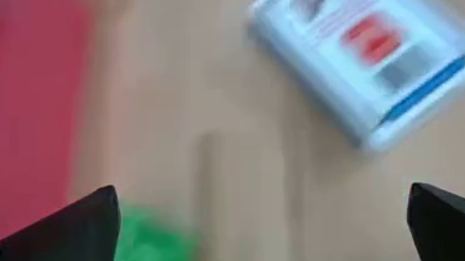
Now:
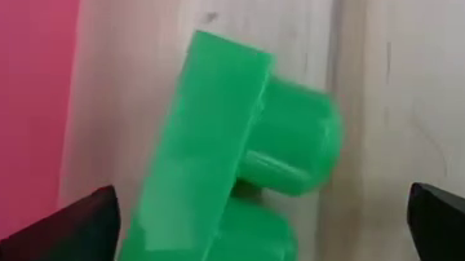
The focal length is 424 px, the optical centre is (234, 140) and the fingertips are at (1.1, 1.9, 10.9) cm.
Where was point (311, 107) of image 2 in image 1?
[166, 240]
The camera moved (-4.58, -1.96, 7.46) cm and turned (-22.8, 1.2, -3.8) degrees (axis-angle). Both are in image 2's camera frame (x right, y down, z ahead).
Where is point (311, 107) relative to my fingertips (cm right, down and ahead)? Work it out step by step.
Match in image 1: (166, 240)
Lens distortion: small
Without the rotation = (166, 240) rotated by (22.8, -1.2, 3.8) degrees = (157, 64)
Disparity in x = 157 − 311 = -154 px
Pixels from centre = 157 − 234 = -77 px
Depth = (focal length × move right − pixels from centre × move ahead) ÷ disparity = (424 × (-4.58) − (-77) × 7.46) ÷ (-154) = (-1941.92 − (-574.42)) ÷ (-154) = -1367.5 ÷ (-154) = 8.9 cm
Right of the camera = (x − centre x) × depth ÷ focal length = (311 − 234) × 8.9 ÷ 424 = 1.6 cm
Down from the camera = (y − centre y) × depth ÷ focal length = (107 − 140) × 8.9 ÷ 424 = -0.7 cm
Offset = (right, down, depth) − fingertips = (1.6, -0.7, 8.9) − (1.1, 1.9, 10.9) = (0.5, -2.6, -2.0) cm
Between the fingers? no
